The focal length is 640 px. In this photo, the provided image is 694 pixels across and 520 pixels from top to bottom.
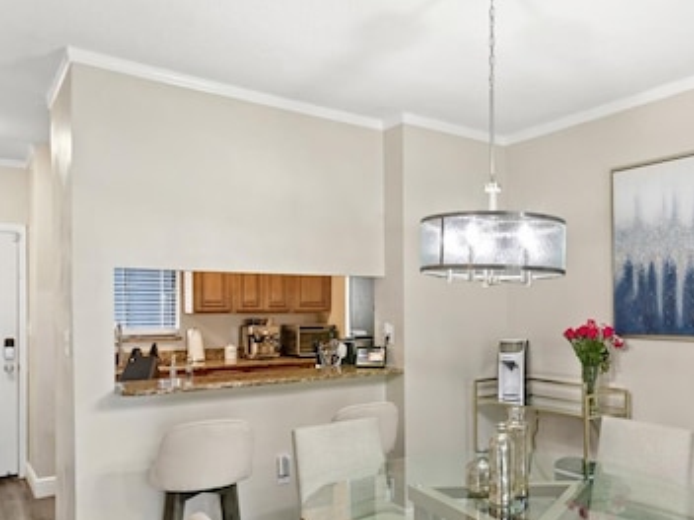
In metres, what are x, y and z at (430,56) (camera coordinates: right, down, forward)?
(0.41, -0.96, 3.02)

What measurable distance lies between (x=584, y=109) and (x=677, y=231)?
97 centimetres

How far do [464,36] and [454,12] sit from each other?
239 millimetres

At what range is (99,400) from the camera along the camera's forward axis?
3.15 m

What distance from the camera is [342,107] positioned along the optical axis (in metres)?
3.85

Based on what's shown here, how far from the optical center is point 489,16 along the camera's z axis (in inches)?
102

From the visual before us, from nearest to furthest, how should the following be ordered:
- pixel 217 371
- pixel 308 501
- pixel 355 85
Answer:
1. pixel 308 501
2. pixel 355 85
3. pixel 217 371

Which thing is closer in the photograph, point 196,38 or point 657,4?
point 657,4

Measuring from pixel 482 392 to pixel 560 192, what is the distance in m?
1.41

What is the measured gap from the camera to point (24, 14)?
9.10 feet

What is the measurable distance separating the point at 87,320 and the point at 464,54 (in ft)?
7.09

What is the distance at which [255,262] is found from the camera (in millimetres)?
3638

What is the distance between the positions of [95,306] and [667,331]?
9.46ft

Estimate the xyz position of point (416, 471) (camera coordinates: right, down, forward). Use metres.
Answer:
(0.30, 0.89, 2.61)

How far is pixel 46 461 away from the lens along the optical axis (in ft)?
15.9

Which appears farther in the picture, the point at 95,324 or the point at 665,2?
the point at 95,324

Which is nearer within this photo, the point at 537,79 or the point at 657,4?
the point at 657,4

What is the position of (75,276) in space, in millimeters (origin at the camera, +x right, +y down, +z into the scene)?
(-1240, 85, 3139)

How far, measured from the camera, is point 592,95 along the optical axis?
347 cm

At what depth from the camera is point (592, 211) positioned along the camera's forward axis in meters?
3.68

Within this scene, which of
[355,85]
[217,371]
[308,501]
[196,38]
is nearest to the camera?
[308,501]

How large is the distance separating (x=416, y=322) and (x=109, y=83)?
2087 mm

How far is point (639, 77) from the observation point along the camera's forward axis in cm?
317
